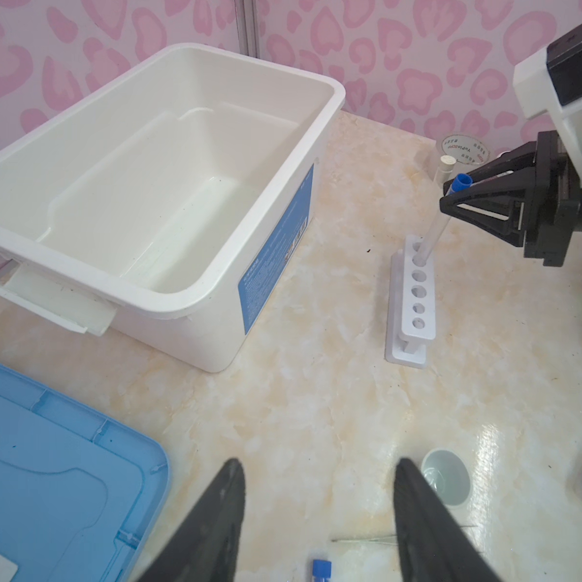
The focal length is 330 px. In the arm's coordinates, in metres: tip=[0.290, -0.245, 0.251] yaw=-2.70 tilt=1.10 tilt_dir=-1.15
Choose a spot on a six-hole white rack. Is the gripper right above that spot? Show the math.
Six-hole white rack: at (414, 302)
Spot straight below the gripper: (302, 524)
Offset right in the picture ≈ 0.122 m
Offset up in the picture ≈ 0.191 m
Picture right, in the arm's axes = (cos(yaw), sin(yaw)) = (cos(-2.70), sin(-2.70)) = (-0.904, -0.427)
Picture up, in the arm's axes = (-sin(yaw), cos(yaw)) = (0.427, -0.904)
Move = offset right * picture right + offset up * picture up = 0.122 * (-0.904, -0.427) + 0.191 * (0.427, -0.904) = (-0.029, -0.225) m
Goal = tip + move = (0.290, -0.245) + (-0.029, -0.225) = (0.261, -0.470) m
Distance to move = sqrt((-0.029)^2 + (-0.225)^2) = 0.227 m
Lined up (within 0.02 m)? 0.227 >= 0.02, so no
